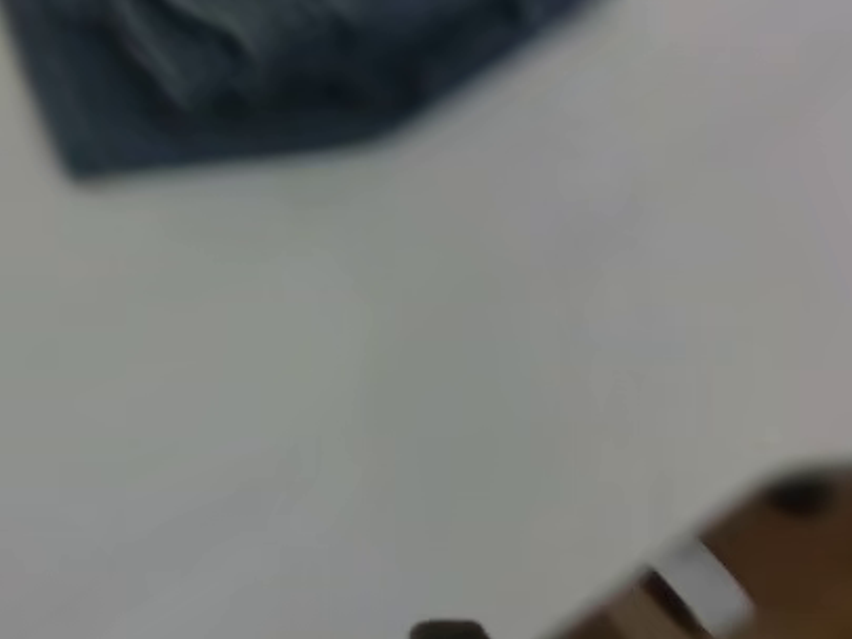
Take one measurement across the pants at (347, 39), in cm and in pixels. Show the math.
Physical span: about 25.0 cm
Edges: (13, 39), (529, 39)
Apparent span = 529 - 13 = 516 px
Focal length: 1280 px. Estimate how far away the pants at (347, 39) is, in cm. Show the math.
Depth = focal length * physical span / apparent span = 1280 * 25.0 / 516 = 62.0 cm
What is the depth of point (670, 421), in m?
0.53
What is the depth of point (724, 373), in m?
0.54
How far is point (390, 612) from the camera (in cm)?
48.2
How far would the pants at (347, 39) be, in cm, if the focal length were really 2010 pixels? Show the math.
Depth = focal length * physical span / apparent span = 2010 * 25.0 / 516 = 97.4 cm
